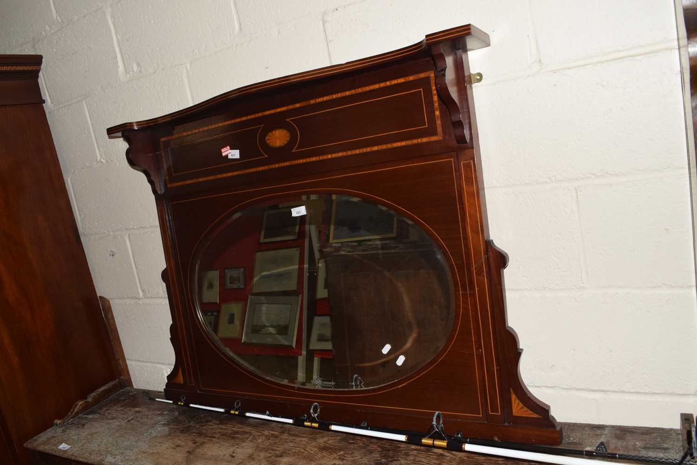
Determine whether the overmantel mirror is wider than 2 m.
a. Yes b. No
=> b
What is the depth value of the overmantel mirror?
a. 0.92 m b. 1.73 m c. 0.26 m d. 0.49 m
=> b
What is the distance between the camera and the oval bevelled mirror glass?
a. 0.85 m b. 1.76 m c. 3.68 m d. 0.41 m
=> b
